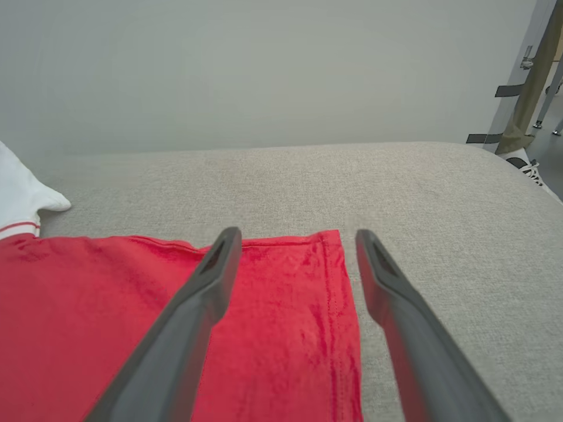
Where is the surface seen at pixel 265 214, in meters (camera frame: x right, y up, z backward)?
(-0.015, -0.004, -0.279)

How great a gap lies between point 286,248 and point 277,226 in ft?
0.107

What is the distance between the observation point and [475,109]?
1.733 ft

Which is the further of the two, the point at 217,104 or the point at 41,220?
the point at 217,104

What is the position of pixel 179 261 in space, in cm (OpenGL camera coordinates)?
(-8.0, -4.0, -22.8)

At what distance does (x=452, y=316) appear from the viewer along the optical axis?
19.0 cm

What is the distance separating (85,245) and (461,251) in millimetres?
319

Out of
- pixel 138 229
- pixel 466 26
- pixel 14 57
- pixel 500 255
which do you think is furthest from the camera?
pixel 14 57

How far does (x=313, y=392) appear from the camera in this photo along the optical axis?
15.8 centimetres

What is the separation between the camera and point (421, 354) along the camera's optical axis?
0.062m

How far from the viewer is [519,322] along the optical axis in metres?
0.185

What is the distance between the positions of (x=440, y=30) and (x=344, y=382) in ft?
1.769

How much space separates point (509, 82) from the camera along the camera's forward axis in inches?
19.31

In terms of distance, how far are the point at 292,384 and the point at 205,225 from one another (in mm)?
157

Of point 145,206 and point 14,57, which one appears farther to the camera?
point 14,57

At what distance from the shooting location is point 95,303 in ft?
0.677

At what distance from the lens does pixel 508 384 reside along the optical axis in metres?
0.158

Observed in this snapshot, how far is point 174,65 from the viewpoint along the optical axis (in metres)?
0.538

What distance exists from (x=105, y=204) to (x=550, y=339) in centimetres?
39.2

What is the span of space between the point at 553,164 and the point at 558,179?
0.369 ft

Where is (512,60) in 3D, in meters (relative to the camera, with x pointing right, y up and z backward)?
(0.396, 0.258, -0.468)

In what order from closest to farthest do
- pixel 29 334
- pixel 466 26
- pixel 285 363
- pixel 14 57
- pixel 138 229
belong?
1. pixel 285 363
2. pixel 29 334
3. pixel 138 229
4. pixel 466 26
5. pixel 14 57
